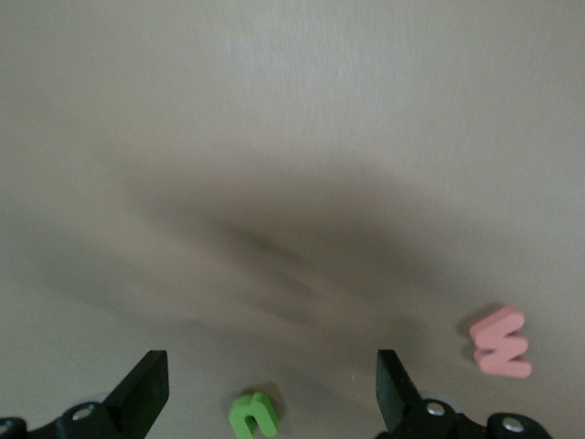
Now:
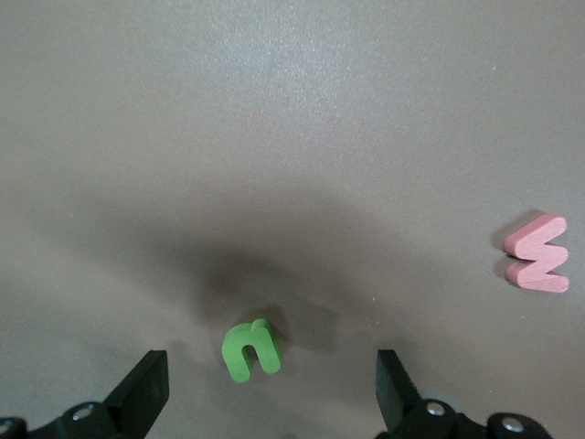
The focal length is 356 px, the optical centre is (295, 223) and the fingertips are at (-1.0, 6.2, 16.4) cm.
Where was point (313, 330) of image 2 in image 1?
[305, 398]
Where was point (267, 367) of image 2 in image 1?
[266, 432]
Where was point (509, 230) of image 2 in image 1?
[473, 320]
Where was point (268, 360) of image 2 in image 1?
[267, 428]
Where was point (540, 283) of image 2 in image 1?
[504, 367]
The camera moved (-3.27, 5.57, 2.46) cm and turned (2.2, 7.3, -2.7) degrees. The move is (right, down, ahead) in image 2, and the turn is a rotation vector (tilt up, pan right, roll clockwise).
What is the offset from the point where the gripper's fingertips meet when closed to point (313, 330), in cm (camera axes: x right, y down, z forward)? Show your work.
Same point in image 1: (305, 398)
Lens distortion: small
Without the rotation = (305, 398) rotated by (-2.2, -7.3, 2.7) degrees = (250, 416)
Shift in y = 416 − 330 = 86 px
Pixels from centre = 416 − 223 = 193 px
Depth = (focal length × move down − pixels from centre × move ahead) ÷ shift = (356 × 5.57 − 193 × 2.46) ÷ 86 = (1982.92 − 474.78) ÷ 86 = 1508.14 ÷ 86 = 17.5 cm
Right of the camera = (x − centre x) × depth ÷ focal length = (313 − 295) × 17.5 ÷ 356 = 0.9 cm
Down from the camera = (y − centre y) × depth ÷ focal length = (330 − 223) × 17.5 ÷ 356 = 5.3 cm
From the fingertips = (right, down, depth) − fingertips = (0.9, 5.3, 17.5) − (-1.0, 6.2, 16.4) = (1.9, -0.9, 1.1) cm
Between the fingers? maybe
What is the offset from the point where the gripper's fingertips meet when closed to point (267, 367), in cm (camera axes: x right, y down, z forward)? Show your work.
Same point in image 1: (266, 432)
Lens distortion: small
Without the rotation = (266, 432) rotated by (-2.2, -7.3, 2.7) degrees = (208, 453)
Shift in y = 453 − 367 = 86 px
Pixels from centre = 453 − 223 = 230 px
Depth = (focal length × move down − pixels from centre × move ahead) ÷ shift = (356 × 5.57 − 230 × 2.46) ÷ 86 = (1982.92 − 565.8) ÷ 86 = 1417.12 ÷ 86 = 16.5 cm
Right of the camera = (x − centre x) × depth ÷ focal length = (267 − 295) × 16.5 ÷ 356 = -1.3 cm
Down from the camera = (y − centre y) × depth ÷ focal length = (367 − 223) × 16.5 ÷ 356 = 6.7 cm
From the fingertips = (right, down, depth) − fingertips = (-1.3, 6.7, 16.5) − (-1.0, 6.2, 16.4) = (-0.3, 0.5, 0.1) cm
Between the fingers? yes
